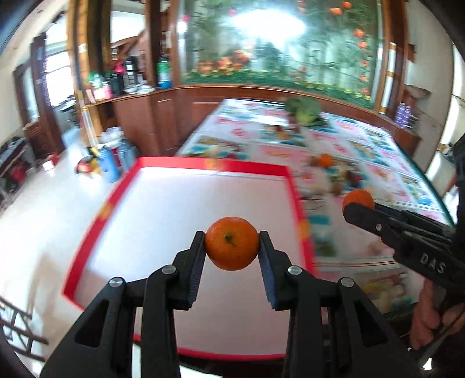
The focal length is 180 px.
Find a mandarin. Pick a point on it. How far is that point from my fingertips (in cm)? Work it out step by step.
Where the fingertips would meet: at (230, 238), depth ≈ 13.1 cm
Mandarin: at (231, 247), depth ≈ 9.8 cm
Forward = object depth - fingertip depth = 9.8 - 13.1 = -3.3 cm
Right of the fingertips ≈ 0.1 cm
Down from the fingertips ≈ -0.3 cm
Distance = √(forward² + right² + down²) = √((-3.3)² + 0.1² + (-0.3)²) = 3.3 cm
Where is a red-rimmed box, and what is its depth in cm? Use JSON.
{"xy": [185, 209], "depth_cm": 23.5}
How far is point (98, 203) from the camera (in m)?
1.223
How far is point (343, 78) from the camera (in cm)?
103.3
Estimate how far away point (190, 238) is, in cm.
20.1
